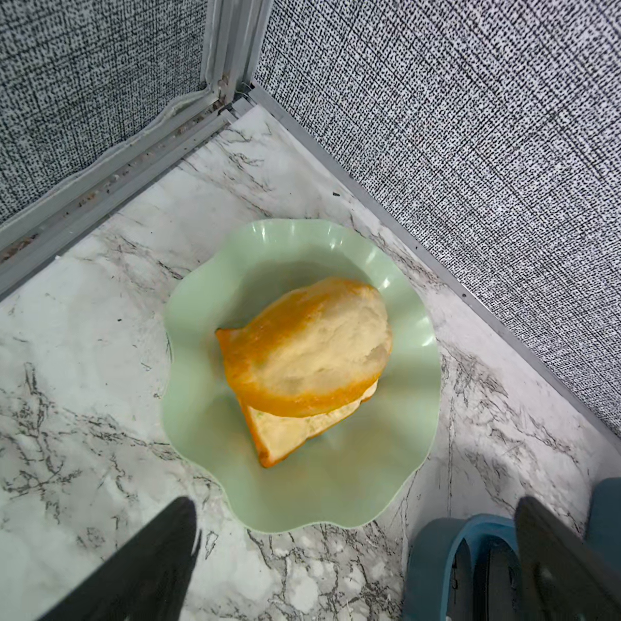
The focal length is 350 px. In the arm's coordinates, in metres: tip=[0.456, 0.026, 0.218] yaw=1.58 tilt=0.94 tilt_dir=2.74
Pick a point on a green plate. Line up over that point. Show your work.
Green plate: pixel (343, 475)
Spot straight below the gripper: (233, 481)
Gap right in the image ≈ 0.091 m
Gap up in the image ≈ 0.001 m
Image right, in the arm's axes = (cos(yaw), sin(yaw)) = (cos(1.58), sin(1.58)) = (-0.009, 1.000)
Image up, in the arm's axes = (-sin(yaw), cos(yaw)) = (-1.000, -0.009)
Move = gap right · image right + gap up · image up = 0.091 · (-0.009, 1.000) + 0.001 · (-1.000, -0.009) = (-0.002, 0.091) m
New position = tip + move = (0.456, 0.026) + (-0.002, 0.091) = (0.454, 0.117) m
Length of the move = √((-0.002)² + 0.091²) = 0.091 m
Lined up before moving (within 0.02 m)? 0.091 ≥ 0.02, so no
